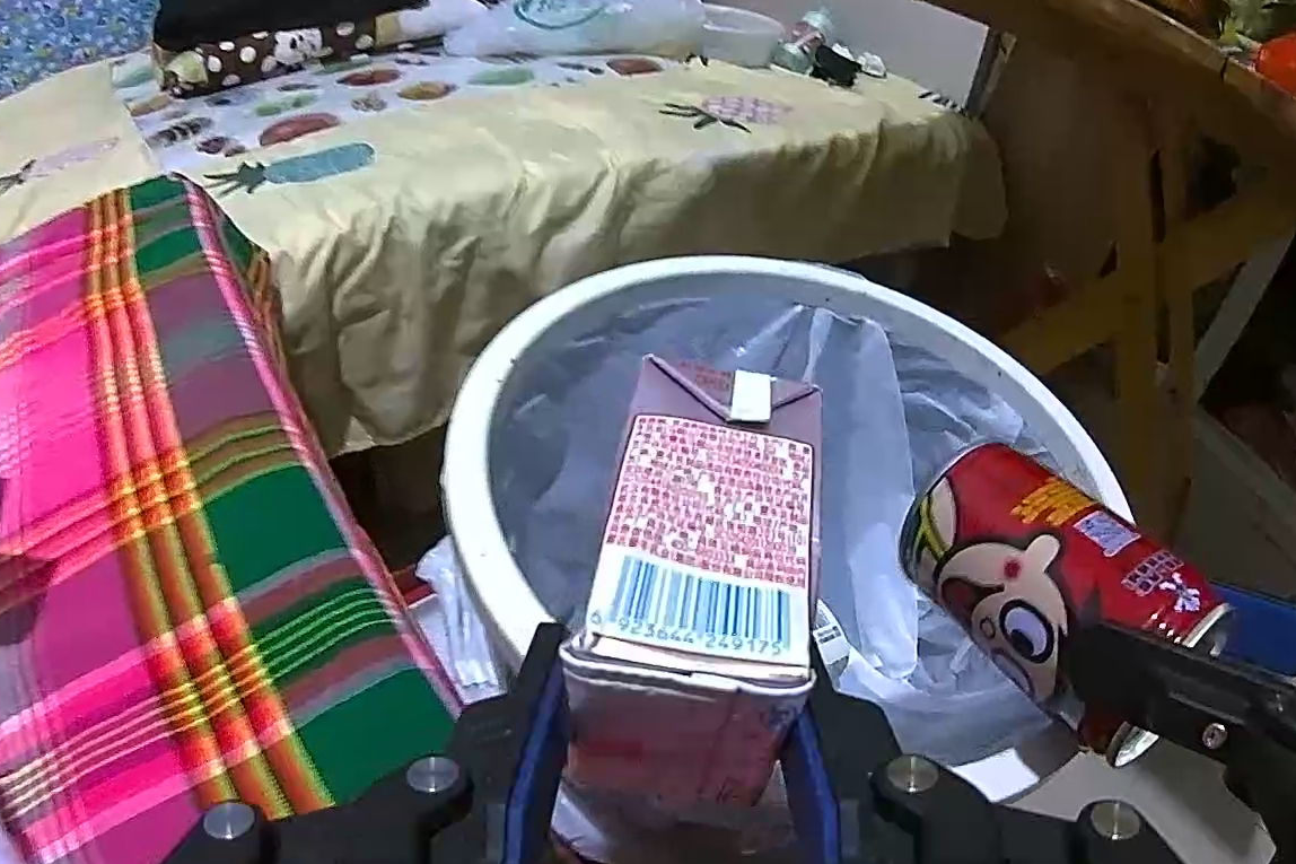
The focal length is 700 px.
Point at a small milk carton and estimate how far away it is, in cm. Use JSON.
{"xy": [688, 660], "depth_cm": 8.9}
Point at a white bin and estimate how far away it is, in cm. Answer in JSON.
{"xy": [587, 307], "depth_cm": 26.3}
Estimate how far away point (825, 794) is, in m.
0.076
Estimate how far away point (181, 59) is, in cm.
66.9
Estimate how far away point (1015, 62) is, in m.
0.861
